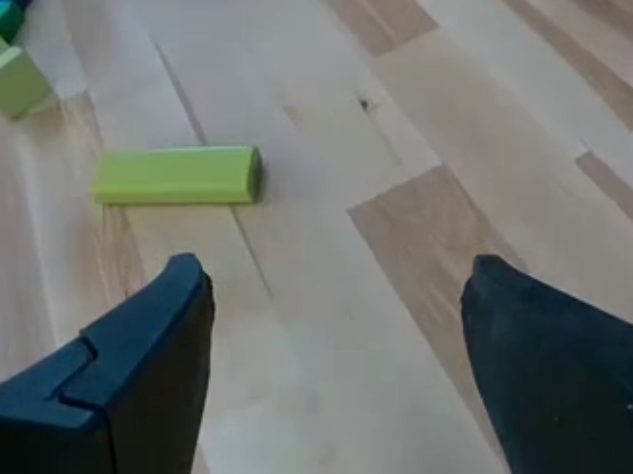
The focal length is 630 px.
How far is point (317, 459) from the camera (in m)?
0.206
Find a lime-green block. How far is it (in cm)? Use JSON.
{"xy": [192, 174], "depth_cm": 27.3}
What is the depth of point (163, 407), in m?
0.075
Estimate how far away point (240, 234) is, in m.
0.265
